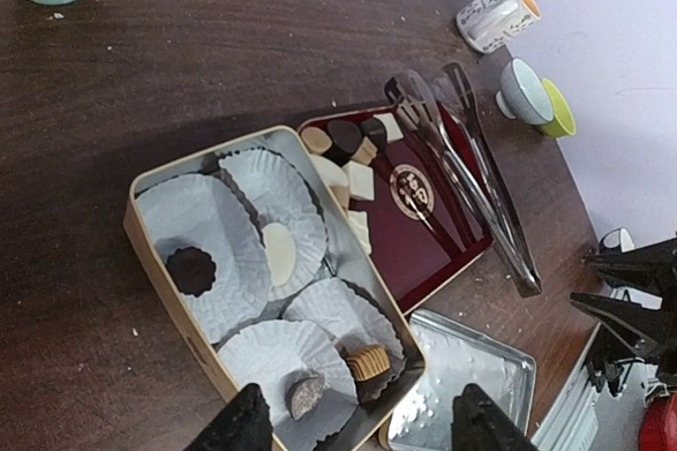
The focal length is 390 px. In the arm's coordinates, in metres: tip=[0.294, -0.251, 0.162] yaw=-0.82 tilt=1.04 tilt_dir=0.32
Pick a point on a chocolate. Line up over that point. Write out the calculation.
Chocolate: at (190, 267)
Spot straight below the gripper: (215, 387)
Gap right in the picture: about -0.027 m
Gap up in the picture: about 0.066 m
Picture right, in the arm's axes = (cos(yaw), sin(yaw)) = (cos(-0.82), sin(-0.82)) = (0.682, -0.731)
Picture up, in the arm's axes = (-sin(yaw), cos(yaw)) = (0.731, 0.682)
Move = gap right * picture right + gap up * picture up = -0.027 * (0.682, -0.731) + 0.066 * (0.731, 0.682) = (0.030, 0.065) m
New position = tip + move = (0.294, -0.251) + (0.030, 0.065) = (0.324, -0.186) m
Distance to move = sqrt(0.030^2 + 0.065^2) = 0.072 m
Lined up to begin with (within 0.02 m)? 0.072 >= 0.02, so no
